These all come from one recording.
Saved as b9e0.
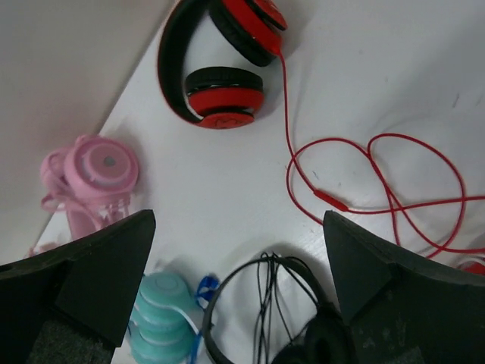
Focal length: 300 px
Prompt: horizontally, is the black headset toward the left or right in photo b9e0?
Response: Right

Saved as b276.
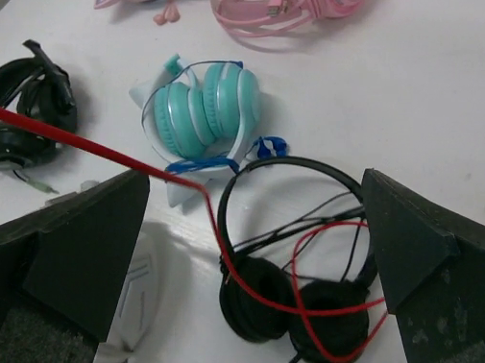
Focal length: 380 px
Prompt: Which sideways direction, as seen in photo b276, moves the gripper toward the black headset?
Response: Left

